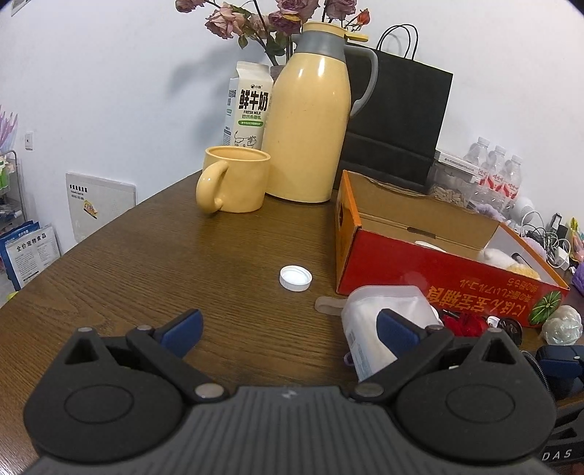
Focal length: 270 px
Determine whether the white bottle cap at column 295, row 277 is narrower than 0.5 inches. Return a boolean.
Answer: False
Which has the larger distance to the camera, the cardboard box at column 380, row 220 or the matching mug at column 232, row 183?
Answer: The cardboard box.
